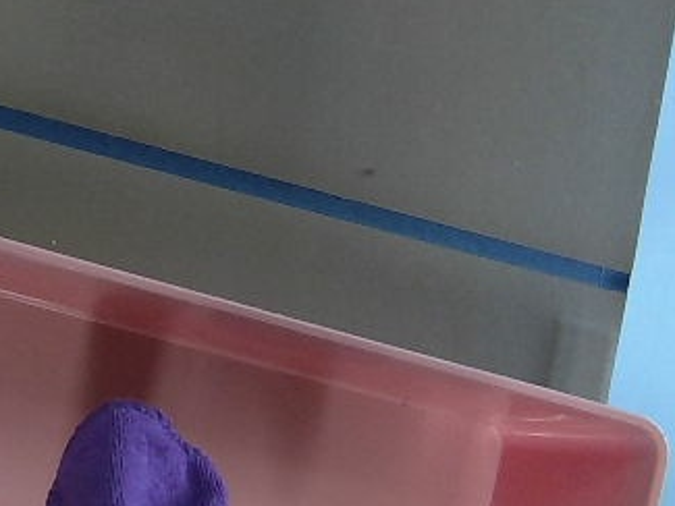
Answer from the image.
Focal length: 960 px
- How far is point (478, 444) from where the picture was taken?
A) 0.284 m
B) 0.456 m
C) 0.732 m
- B
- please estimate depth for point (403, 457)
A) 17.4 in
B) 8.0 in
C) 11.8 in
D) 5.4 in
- A
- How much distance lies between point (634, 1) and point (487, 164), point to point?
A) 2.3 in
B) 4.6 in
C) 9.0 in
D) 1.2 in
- B
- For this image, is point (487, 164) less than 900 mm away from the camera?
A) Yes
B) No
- A
